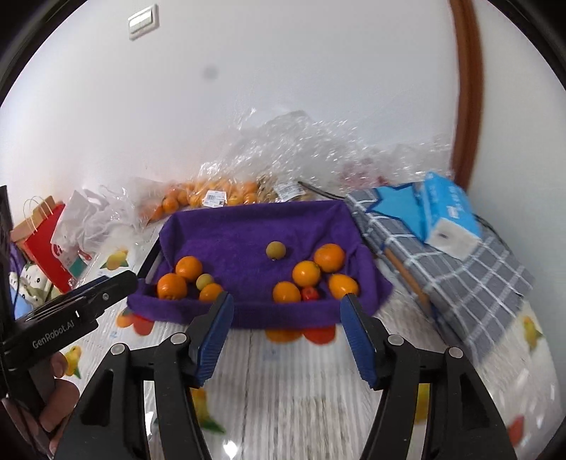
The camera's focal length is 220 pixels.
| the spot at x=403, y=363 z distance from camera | 2.3 in |
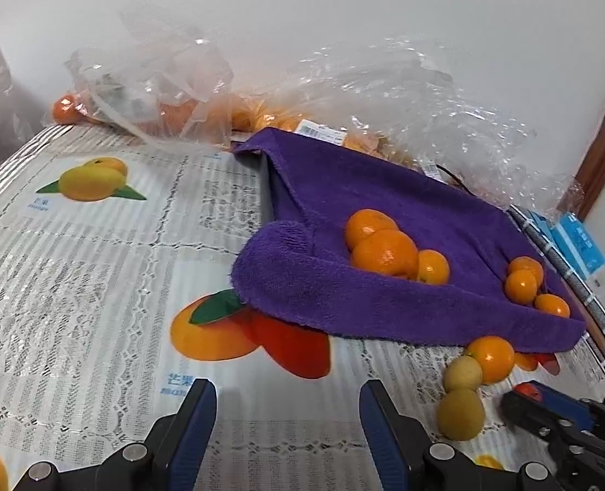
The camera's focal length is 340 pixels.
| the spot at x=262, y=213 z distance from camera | 8.8 in |
